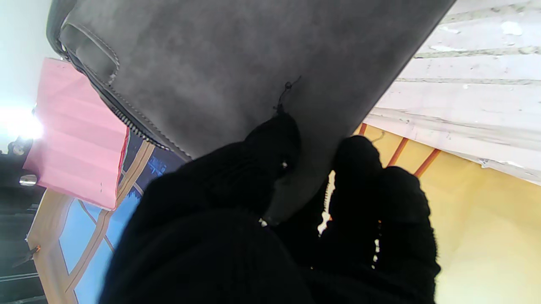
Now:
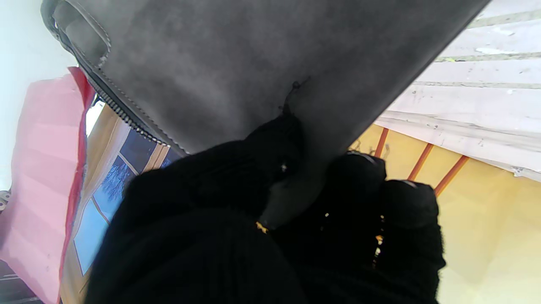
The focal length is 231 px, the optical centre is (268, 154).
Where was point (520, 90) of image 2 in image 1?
[474, 85]
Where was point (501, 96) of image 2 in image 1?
[458, 91]
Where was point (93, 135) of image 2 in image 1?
hidden
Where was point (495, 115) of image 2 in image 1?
[456, 109]
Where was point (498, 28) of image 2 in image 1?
[446, 27]
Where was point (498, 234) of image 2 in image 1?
[466, 222]
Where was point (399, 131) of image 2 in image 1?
[377, 126]
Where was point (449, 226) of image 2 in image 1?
hidden
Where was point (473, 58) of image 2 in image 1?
[429, 55]
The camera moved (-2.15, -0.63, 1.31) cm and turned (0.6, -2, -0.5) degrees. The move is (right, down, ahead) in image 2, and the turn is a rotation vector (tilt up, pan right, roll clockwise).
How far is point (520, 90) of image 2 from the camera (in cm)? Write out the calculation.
In image 1: (474, 85)
Lens distortion: too large to triangulate
Depth by eye ≈ 22.5 cm
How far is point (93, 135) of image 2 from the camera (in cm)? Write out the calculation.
In image 1: hidden, so can't triangulate
Depth by eye ≈ 110.5 cm
